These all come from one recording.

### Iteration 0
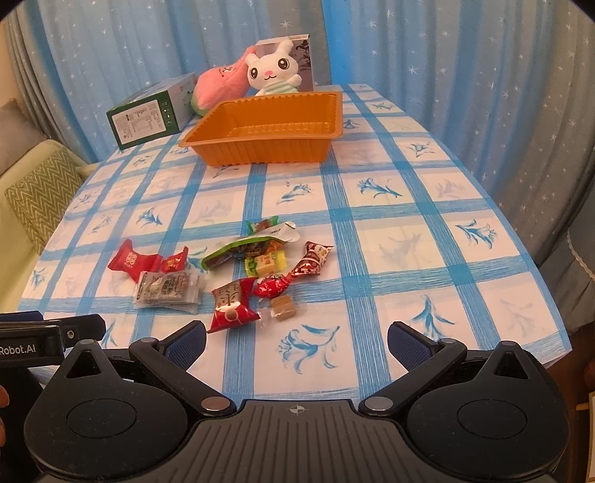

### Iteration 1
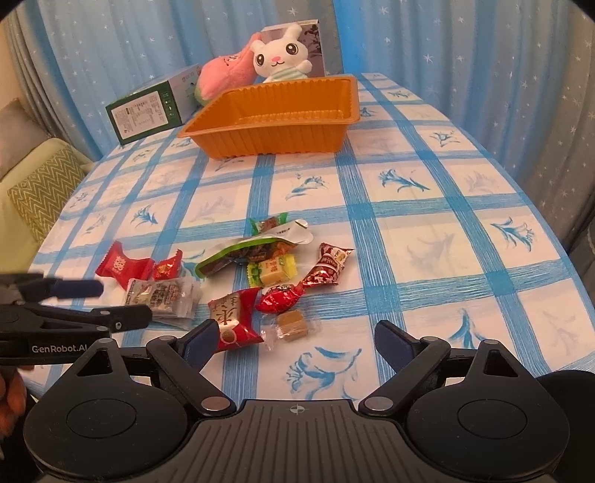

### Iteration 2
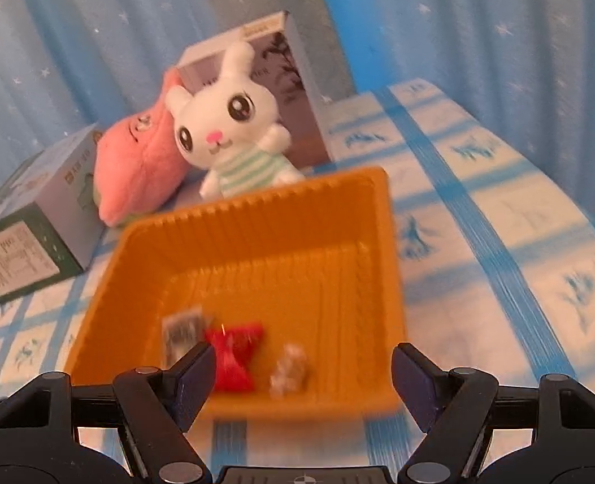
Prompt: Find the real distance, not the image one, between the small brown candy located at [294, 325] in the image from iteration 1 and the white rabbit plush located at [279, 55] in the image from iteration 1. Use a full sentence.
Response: The real-world distance between the small brown candy located at [294, 325] in the image from iteration 1 and the white rabbit plush located at [279, 55] in the image from iteration 1 is approximately 53.7 centimeters.

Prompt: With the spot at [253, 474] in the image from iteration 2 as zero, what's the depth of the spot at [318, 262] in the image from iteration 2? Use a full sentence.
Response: Depth-wise, the spot at [318, 262] in the image from iteration 2 exceeds the spot at [253, 474] in the image from iteration 2 by 33.0 centimeters.

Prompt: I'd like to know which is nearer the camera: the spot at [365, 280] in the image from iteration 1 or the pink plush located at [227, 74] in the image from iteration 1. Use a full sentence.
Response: For the spot at [365, 280] in the image from iteration 1 versus the pink plush located at [227, 74] in the image from iteration 1, closer to the camera is the spot at [365, 280] in the image from iteration 1.

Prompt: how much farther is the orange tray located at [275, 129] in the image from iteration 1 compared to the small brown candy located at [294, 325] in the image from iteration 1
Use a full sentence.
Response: The additional distance from the camera to the orange tray located at [275, 129] in the image from iteration 1, beyond the small brown candy located at [294, 325] in the image from iteration 1, is 14.1 centimeters.

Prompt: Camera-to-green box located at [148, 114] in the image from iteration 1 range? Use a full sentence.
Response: The green box located at [148, 114] in the image from iteration 1 has a depth from the camera of 55.0 centimeters.

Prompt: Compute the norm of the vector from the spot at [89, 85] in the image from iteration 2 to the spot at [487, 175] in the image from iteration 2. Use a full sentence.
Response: Measured in 3D, the distance from the spot at [89, 85] in the image from iteration 2 to the spot at [487, 175] in the image from iteration 2 is 75.5 centimeters.

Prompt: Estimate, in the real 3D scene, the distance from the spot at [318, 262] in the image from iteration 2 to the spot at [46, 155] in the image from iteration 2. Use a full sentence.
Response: As the crow flies, the spot at [318, 262] in the image from iteration 2 to the spot at [46, 155] in the image from iteration 2 is 53.6 centimeters.

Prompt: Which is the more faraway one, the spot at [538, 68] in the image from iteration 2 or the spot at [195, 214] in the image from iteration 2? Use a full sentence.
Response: Seen from the camera, of the spot at [538, 68] in the image from iteration 2 and the spot at [195, 214] in the image from iteration 2 the further one is the spot at [538, 68] in the image from iteration 2.

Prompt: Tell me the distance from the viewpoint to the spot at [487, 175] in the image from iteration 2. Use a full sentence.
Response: The spot at [487, 175] in the image from iteration 2 is at a depth of 40.0 centimeters.

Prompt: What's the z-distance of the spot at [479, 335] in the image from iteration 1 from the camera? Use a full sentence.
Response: The z-distance from the camera to the spot at [479, 335] in the image from iteration 1 is 18.2 centimeters.

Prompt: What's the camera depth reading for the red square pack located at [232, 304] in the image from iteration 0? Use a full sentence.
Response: The range from the camera to the red square pack located at [232, 304] in the image from iteration 0 is 24.0 centimeters.

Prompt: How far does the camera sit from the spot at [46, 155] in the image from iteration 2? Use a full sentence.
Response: The depth of the spot at [46, 155] in the image from iteration 2 is 62.5 centimeters.

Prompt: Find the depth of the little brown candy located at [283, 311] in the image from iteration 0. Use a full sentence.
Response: The picture puts the little brown candy located at [283, 311] in the image from iteration 0 at a depth of 25.5 centimeters.

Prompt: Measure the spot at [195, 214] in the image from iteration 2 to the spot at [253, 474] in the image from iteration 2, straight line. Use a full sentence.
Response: Measured point to point, the spot at [195, 214] in the image from iteration 2 and the spot at [253, 474] in the image from iteration 2 are 35.9 centimeters apart.

